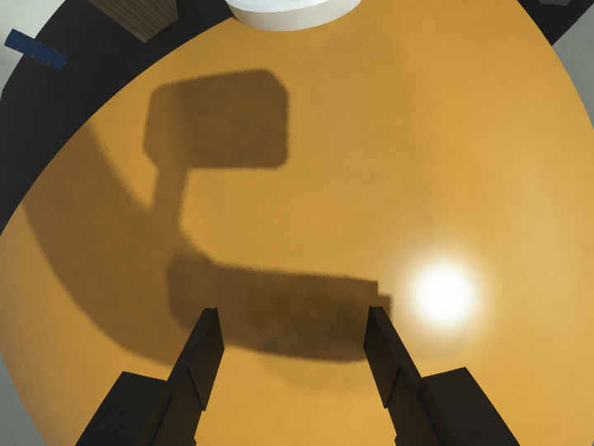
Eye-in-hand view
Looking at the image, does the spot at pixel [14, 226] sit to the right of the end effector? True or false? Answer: False
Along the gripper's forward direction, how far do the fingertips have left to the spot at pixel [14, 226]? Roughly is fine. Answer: 10 centimeters
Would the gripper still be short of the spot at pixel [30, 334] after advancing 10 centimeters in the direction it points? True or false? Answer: False
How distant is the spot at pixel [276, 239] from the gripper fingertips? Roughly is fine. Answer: 4 centimeters
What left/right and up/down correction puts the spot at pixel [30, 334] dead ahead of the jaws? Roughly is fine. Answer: 34 centimeters to the left, then 11 centimeters down
